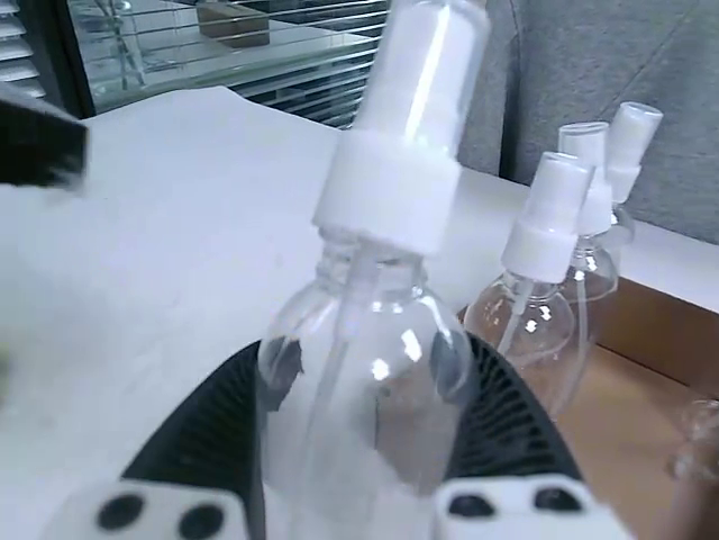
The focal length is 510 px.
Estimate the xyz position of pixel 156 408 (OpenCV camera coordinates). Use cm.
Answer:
(-11.3, 7.3, 26.9)

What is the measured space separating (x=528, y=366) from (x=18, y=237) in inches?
16.00

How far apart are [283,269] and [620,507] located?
25.8 centimetres

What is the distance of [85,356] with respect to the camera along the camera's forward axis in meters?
0.300

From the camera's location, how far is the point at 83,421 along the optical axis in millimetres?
261

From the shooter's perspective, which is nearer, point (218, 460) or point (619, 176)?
point (218, 460)

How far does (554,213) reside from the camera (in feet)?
0.551

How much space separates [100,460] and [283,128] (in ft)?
1.600

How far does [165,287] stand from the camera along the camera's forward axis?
1.177ft

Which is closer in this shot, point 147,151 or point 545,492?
point 545,492

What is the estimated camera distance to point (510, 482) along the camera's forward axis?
8.2cm

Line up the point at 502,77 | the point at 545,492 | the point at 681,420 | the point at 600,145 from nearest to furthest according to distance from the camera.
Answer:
1. the point at 545,492
2. the point at 600,145
3. the point at 681,420
4. the point at 502,77

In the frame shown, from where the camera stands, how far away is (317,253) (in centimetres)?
40.0

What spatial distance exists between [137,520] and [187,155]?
0.546m

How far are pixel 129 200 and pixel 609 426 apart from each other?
42.6 centimetres

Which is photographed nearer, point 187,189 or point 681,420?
point 681,420

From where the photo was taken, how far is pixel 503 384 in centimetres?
10.6

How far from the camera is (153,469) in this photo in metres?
0.080

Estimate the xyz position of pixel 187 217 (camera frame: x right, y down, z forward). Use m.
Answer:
(-0.160, -0.046, 0.443)

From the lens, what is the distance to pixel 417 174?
0.080 metres

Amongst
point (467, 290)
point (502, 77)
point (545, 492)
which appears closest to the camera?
point (545, 492)

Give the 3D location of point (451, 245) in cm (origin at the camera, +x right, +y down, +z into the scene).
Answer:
(6.6, -2.0, 41.5)

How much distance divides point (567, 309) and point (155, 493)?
0.158 m
